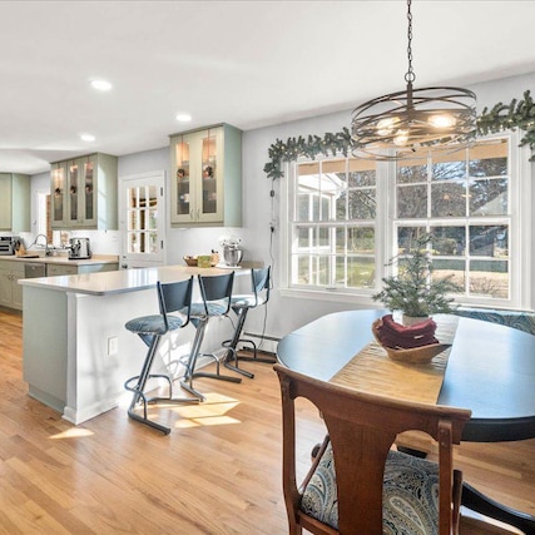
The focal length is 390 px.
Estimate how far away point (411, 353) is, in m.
1.456
